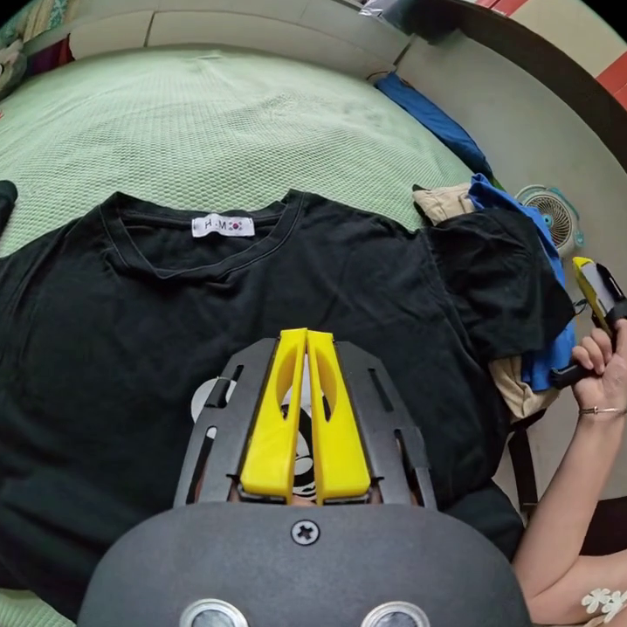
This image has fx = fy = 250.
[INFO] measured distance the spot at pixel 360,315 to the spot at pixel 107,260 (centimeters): 31.1
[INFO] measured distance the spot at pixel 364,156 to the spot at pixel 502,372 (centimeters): 54.3
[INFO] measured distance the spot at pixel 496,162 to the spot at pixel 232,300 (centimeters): 170.6
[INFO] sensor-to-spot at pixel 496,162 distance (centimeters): 108.8
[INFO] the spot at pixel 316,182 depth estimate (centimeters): 40.6
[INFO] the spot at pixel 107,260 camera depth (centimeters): 21.5
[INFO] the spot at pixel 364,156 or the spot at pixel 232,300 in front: spot at pixel 232,300
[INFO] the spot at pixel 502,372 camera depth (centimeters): 31.1
